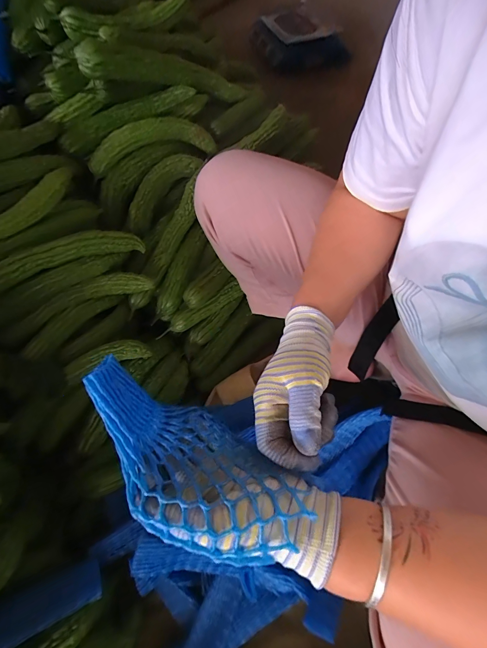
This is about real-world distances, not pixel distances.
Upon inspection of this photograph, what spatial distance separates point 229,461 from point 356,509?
10.2 cm

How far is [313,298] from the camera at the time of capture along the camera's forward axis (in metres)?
0.314

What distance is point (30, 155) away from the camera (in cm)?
51.2

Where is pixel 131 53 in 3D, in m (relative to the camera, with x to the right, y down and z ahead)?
(-0.183, -0.441, 0.508)

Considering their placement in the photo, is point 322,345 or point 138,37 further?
point 138,37

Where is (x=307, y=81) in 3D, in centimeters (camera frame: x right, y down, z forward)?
(23.6, -89.3, 114.9)

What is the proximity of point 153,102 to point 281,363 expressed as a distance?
57.5 centimetres

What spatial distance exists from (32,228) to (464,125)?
1.875 feet

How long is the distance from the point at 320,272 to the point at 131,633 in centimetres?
57.8

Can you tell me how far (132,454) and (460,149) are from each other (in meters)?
0.309

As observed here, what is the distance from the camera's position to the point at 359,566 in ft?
0.659

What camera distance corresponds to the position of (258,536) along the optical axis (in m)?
0.208

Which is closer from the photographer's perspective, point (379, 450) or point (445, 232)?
point (445, 232)

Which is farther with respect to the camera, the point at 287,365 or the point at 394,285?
the point at 394,285

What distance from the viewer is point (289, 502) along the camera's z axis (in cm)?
22.8

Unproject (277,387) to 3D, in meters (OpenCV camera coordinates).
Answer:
(0.029, 0.054, 0.265)

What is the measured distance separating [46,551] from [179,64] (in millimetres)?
815

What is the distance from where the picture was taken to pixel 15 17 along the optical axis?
0.514 metres

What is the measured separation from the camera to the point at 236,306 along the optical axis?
0.660 m

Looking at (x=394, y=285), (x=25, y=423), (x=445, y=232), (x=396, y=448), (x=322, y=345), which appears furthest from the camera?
(x=25, y=423)

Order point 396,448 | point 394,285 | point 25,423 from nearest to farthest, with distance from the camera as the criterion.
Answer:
point 394,285 → point 396,448 → point 25,423

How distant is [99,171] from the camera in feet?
1.912

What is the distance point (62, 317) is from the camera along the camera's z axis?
0.549 meters
